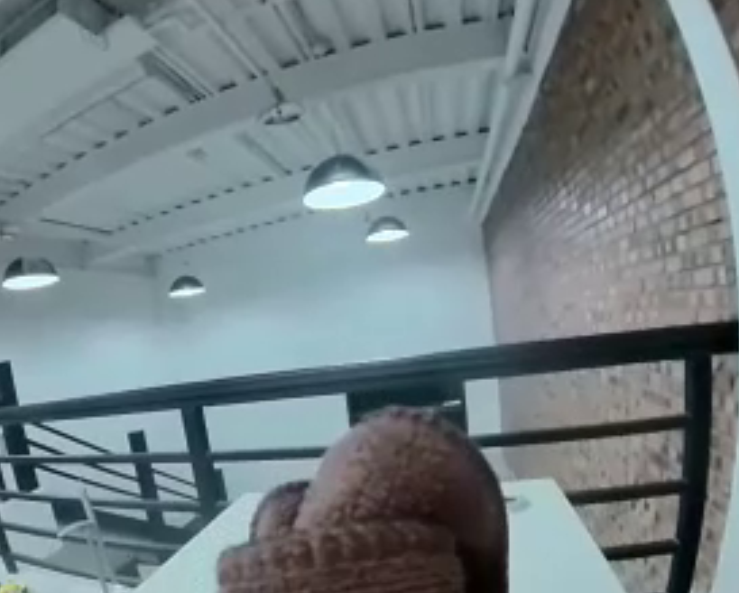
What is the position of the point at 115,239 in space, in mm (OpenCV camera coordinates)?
(-3474, -926, 5143)

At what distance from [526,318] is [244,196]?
3.43 meters

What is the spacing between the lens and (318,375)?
104.6 cm

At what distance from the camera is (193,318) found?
6251 mm

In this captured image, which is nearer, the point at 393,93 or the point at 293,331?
the point at 393,93

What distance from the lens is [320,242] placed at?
608.3 cm

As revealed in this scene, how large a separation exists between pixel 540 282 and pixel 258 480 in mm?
4792

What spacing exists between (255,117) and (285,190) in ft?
6.48

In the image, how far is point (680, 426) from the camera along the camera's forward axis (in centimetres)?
89.9

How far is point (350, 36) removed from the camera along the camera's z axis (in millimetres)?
2639

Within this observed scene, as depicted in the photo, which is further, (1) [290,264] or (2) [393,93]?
(1) [290,264]

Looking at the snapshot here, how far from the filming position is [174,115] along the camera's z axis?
9.659 feet

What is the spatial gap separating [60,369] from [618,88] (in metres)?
5.84

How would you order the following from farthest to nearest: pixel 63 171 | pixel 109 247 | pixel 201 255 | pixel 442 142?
pixel 201 255 → pixel 109 247 → pixel 442 142 → pixel 63 171

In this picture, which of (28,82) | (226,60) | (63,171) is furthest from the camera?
(63,171)

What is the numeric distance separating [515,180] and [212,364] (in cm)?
501.8

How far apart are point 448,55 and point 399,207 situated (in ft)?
10.95

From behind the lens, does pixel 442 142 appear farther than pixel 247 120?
Yes

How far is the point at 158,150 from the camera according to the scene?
9.706 feet

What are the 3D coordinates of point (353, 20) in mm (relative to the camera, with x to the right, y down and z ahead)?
(-58, -1747, 2476)

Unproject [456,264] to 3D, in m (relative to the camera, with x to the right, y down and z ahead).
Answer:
(1.205, -0.465, 5.852)

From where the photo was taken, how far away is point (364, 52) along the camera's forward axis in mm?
2725

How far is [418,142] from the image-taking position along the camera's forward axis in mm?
4513
